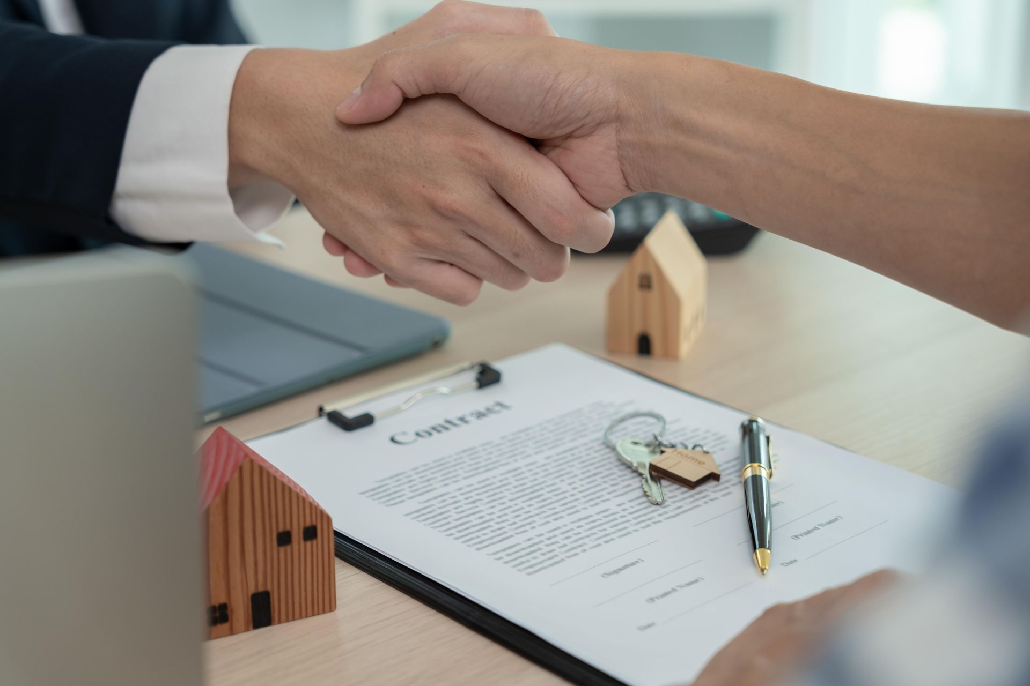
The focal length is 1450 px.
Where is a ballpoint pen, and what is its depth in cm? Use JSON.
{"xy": [757, 489], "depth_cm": 74.2}
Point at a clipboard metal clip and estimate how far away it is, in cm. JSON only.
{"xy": [372, 418], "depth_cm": 83.9}
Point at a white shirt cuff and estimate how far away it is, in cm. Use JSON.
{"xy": [189, 154], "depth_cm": 94.8}
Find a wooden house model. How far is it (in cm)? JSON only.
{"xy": [259, 542], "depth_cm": 67.3}
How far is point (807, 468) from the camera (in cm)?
78.8
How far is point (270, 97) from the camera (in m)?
0.940
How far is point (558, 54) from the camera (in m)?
0.867
